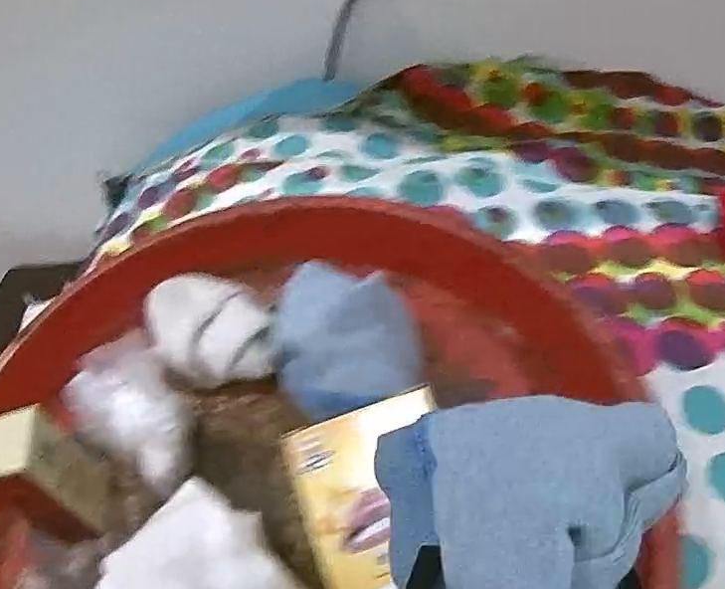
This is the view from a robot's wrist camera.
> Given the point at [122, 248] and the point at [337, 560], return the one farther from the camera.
the point at [122, 248]
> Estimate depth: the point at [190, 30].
42.0 centimetres
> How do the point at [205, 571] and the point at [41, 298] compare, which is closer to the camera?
the point at [205, 571]
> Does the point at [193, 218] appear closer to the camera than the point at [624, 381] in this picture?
no
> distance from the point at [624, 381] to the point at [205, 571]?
15.8 centimetres
